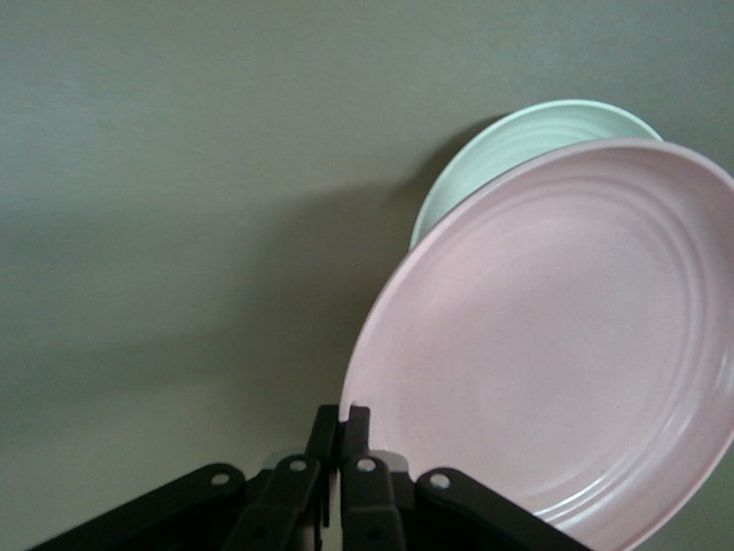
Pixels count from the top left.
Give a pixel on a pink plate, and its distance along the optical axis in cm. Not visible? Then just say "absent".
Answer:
(x=561, y=346), 19.7 cm
